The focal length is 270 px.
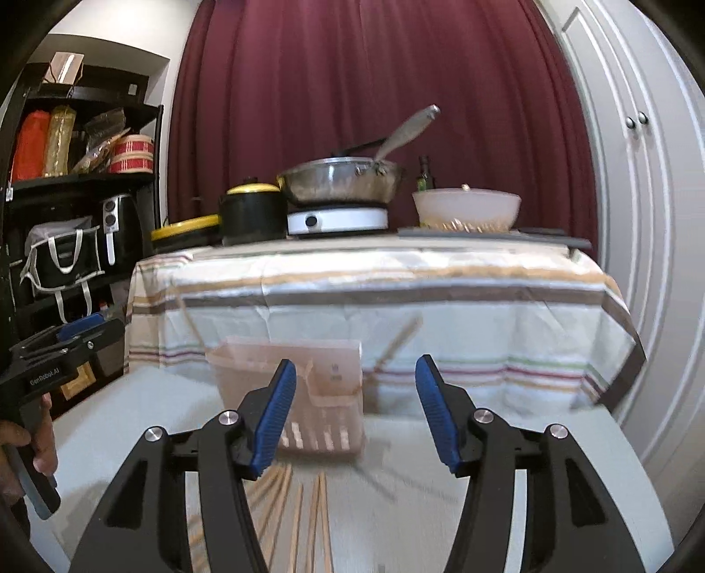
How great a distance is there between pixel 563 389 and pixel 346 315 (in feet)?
1.36

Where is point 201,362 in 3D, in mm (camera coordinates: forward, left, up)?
(610, 402, -170)

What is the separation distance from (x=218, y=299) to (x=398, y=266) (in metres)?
0.39

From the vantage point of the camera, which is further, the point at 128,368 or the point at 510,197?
the point at 128,368

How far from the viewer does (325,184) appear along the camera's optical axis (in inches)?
20.96

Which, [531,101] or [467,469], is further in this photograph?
[531,101]

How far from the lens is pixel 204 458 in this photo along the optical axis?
0.06m

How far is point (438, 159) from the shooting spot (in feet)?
2.69

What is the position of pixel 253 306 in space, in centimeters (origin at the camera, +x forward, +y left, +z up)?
(51.0, 20.3, -1.8)

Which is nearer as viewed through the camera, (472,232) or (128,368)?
(472,232)

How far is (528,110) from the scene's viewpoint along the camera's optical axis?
620 millimetres

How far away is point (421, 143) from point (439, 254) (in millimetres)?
604

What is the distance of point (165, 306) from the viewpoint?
59.1cm

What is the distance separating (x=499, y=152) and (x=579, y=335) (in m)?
0.71

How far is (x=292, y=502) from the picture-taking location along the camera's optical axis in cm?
23.5

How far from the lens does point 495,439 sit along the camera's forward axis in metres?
0.07

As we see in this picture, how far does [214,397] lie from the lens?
0.43 m
